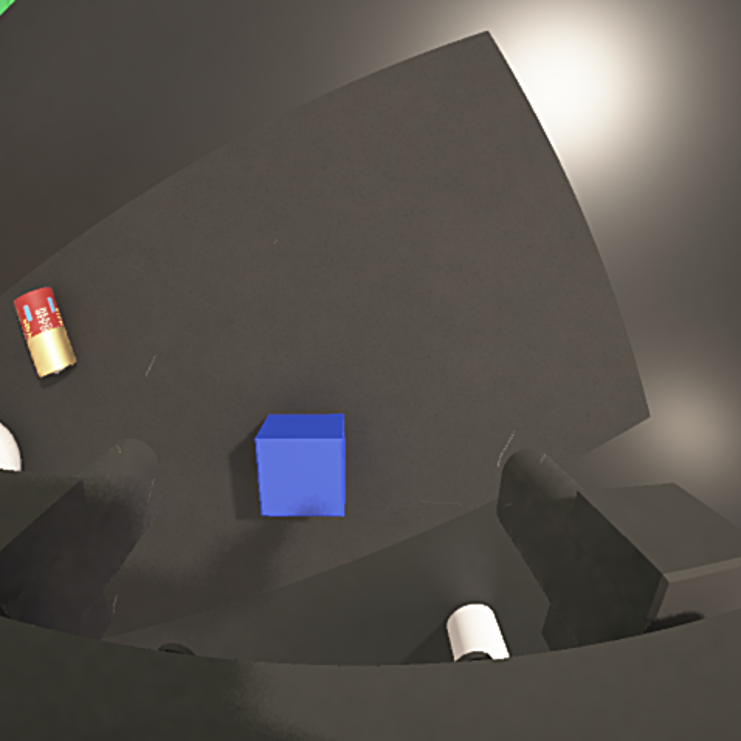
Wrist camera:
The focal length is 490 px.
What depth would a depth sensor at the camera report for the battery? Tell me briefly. Measured from the camera, the battery is 25.9 cm away.
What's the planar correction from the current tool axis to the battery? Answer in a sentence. To center the battery on the tool axis, the gripper moves 17.0 cm left and 2.7 cm up.
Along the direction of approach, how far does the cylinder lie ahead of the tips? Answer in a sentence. The cylinder lies ahead of the gripper tips, along the gripper axis, by 13.0 cm.
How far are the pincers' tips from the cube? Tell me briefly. The cube sits 12.5 cm from the gripper's fingertips.
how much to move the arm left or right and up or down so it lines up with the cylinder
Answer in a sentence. To aim the arm at the cylinder, jog it 9.3 cm right and 16.6 cm down.
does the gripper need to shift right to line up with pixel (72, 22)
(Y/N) N
